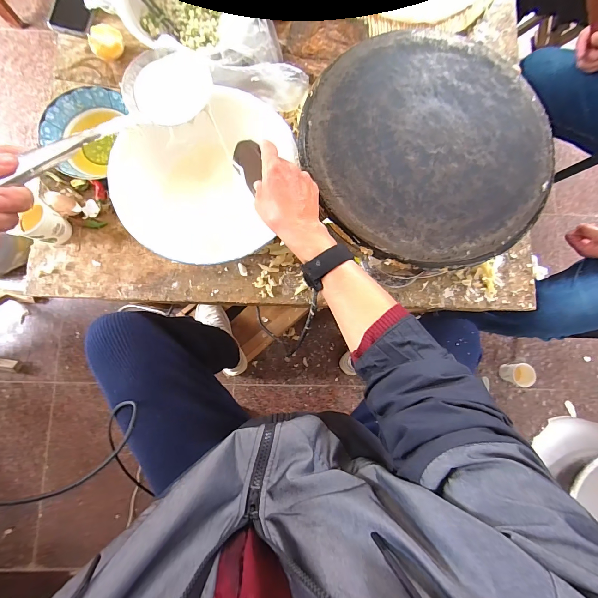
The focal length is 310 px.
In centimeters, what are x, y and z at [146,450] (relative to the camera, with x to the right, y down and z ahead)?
(-21.4, 21.2, 43.2)

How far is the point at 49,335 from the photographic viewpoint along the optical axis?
99.0cm

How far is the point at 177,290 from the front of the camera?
0.56 metres

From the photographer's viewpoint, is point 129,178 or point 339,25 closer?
point 129,178

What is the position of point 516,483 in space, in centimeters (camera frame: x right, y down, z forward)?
(13.5, 11.5, 19.1)

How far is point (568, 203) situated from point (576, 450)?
0.91m

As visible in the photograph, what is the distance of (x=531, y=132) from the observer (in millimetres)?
449

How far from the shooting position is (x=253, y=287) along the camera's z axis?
1.846ft

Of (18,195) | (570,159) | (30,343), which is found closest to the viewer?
(18,195)

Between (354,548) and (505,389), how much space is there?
1.06 meters

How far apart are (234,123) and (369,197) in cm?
28.9

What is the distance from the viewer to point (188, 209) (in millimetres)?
545

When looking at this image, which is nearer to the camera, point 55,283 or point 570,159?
point 55,283

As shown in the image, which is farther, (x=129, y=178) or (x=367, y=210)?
(x=129, y=178)

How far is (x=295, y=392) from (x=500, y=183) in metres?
0.80

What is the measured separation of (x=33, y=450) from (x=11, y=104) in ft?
3.96

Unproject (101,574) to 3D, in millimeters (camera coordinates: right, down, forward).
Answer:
(-114, 159, 177)

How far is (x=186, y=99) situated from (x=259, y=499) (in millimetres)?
466

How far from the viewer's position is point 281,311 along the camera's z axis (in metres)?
0.93

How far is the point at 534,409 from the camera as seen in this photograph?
1054 millimetres

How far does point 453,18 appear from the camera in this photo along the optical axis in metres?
0.62

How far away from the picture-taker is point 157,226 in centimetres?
49.2

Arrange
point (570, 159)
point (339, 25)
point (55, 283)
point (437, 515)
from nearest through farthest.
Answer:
point (437, 515), point (55, 283), point (339, 25), point (570, 159)
